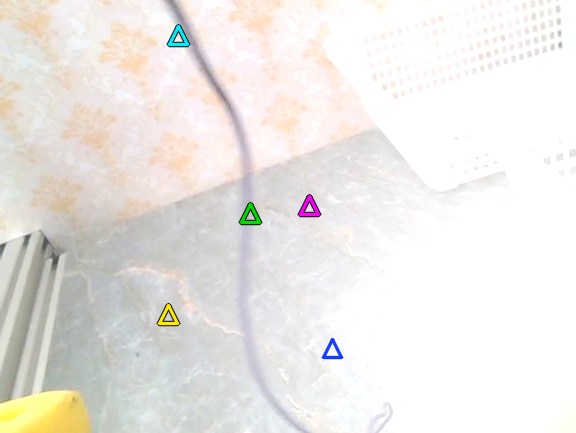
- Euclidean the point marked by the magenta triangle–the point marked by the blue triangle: 18.1 centimetres
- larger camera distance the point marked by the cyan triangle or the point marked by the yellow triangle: the point marked by the cyan triangle
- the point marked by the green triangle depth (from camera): 48.6 centimetres
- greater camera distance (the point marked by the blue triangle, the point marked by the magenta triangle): the point marked by the magenta triangle
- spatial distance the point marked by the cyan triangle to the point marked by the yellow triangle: 29.6 centimetres
